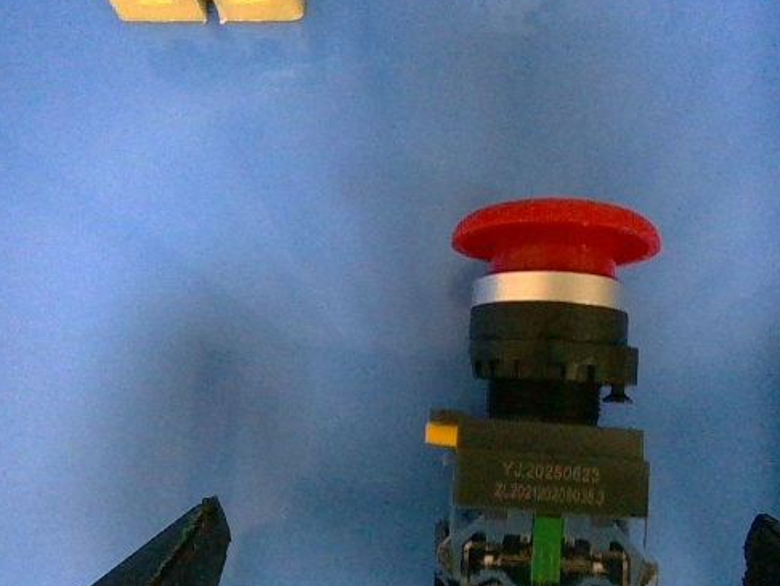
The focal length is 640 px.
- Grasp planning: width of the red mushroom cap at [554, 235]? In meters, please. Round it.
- 0.01 meters.
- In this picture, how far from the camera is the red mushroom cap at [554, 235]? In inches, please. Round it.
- 4 inches.
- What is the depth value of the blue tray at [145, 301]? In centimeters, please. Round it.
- 14 centimeters.
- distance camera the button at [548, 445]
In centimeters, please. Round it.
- 10 centimeters.
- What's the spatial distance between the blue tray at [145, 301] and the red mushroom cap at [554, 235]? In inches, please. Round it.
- 3 inches.
